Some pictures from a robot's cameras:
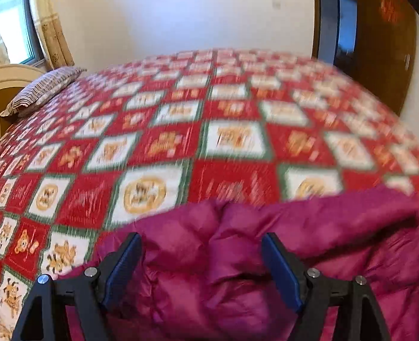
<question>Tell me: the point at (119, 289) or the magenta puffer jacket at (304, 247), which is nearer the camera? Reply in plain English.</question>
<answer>The point at (119, 289) sits closer.</answer>
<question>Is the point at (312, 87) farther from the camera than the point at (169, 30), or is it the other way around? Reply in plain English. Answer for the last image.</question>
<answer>The point at (169, 30) is further away.</answer>
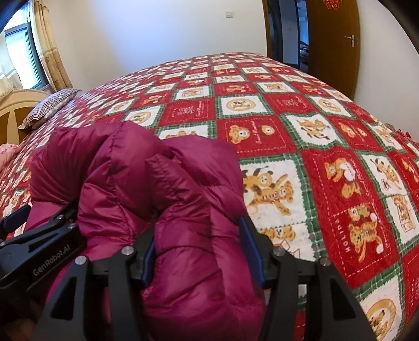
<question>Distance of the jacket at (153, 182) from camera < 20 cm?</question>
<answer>Yes</answer>
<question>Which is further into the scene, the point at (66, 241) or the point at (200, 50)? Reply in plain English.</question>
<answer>The point at (200, 50) is farther.</answer>
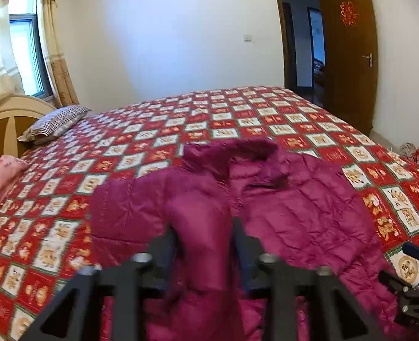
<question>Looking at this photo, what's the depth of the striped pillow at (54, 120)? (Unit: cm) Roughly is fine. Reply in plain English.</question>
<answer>About 98 cm from the camera.</answer>
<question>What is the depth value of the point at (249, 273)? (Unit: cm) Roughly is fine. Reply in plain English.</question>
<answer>I'd estimate 7 cm.</answer>
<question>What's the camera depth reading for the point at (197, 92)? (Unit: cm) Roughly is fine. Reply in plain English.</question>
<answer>The camera is 128 cm from the point at (197, 92).</answer>
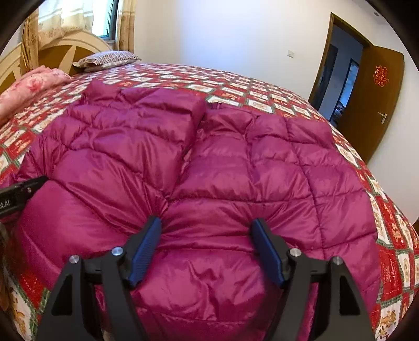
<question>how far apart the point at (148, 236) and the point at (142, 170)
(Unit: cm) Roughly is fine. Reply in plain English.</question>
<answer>Approximately 6 cm.</answer>
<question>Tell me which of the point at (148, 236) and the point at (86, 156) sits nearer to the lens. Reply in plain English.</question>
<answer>The point at (148, 236) is nearer.</answer>
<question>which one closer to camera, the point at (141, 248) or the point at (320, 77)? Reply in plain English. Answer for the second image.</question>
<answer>The closer one is the point at (141, 248).</answer>
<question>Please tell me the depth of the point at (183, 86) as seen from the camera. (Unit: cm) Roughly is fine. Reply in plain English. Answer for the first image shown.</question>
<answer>Somewhere near 43 cm.</answer>
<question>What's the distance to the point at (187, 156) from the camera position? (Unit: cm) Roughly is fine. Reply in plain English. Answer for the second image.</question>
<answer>12 cm from the camera.</answer>
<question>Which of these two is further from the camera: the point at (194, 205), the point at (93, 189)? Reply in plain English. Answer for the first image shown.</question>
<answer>My answer is the point at (93, 189).</answer>
